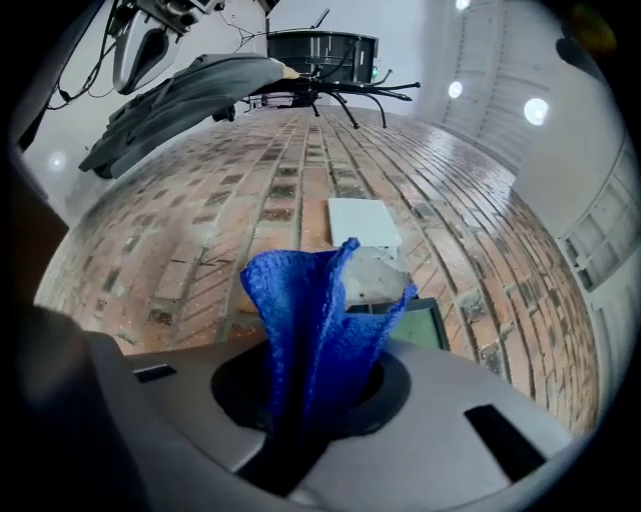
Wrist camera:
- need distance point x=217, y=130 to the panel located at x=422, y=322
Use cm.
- roughly 153.2 centimeters
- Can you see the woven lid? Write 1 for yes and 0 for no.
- 0
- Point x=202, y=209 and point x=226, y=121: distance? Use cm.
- roughly 193.2 centimeters
